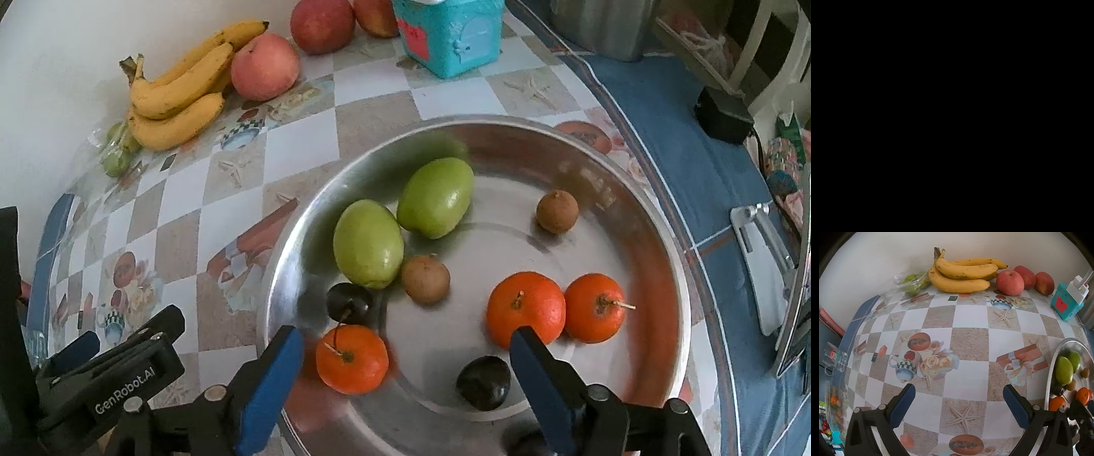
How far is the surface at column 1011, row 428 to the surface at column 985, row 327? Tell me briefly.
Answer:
Straight line: 0.178 metres.
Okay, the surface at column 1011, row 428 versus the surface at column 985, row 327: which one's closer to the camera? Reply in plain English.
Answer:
The surface at column 1011, row 428, by the look of it.
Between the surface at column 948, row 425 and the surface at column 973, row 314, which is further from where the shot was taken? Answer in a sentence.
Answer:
The surface at column 973, row 314 is the farther one.
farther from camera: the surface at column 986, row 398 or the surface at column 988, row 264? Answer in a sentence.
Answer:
The surface at column 988, row 264 is the more distant one.
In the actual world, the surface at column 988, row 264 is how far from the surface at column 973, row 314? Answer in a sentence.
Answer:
It's about 0.146 metres.
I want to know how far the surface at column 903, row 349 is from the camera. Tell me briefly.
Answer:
Around 0.196 metres.
